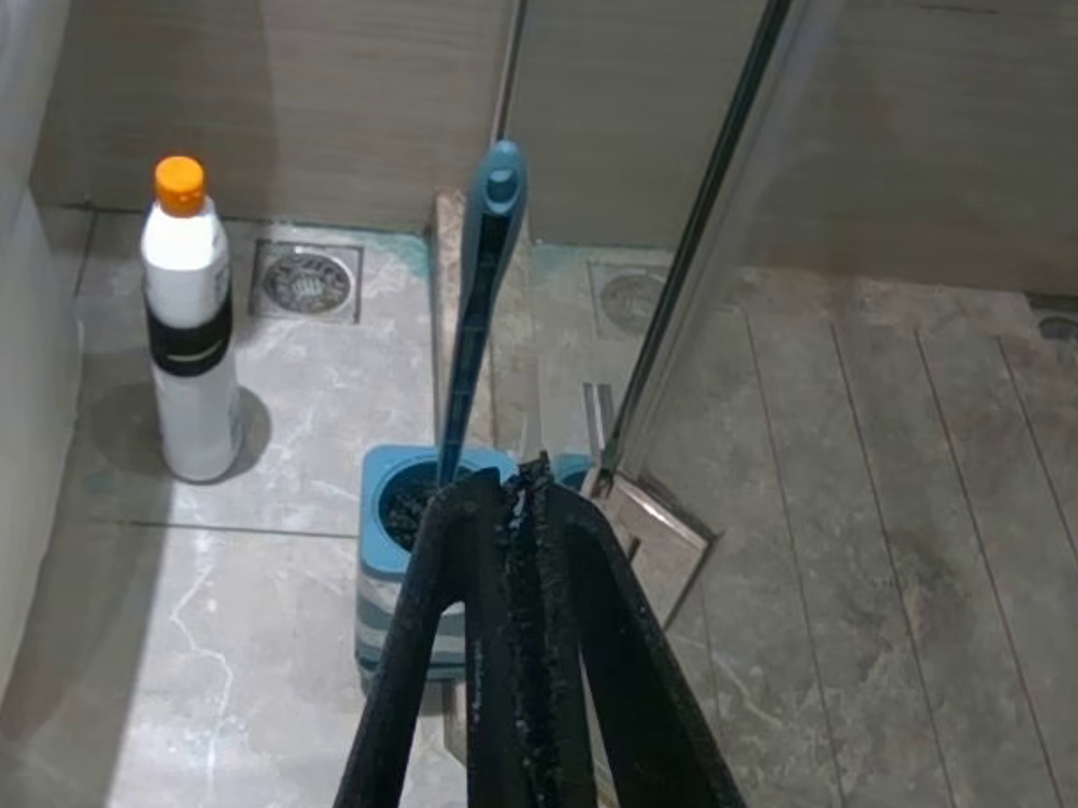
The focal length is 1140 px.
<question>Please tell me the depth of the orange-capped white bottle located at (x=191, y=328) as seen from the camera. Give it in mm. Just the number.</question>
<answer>779</answer>
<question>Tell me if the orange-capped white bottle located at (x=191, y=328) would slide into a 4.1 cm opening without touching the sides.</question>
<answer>no</answer>
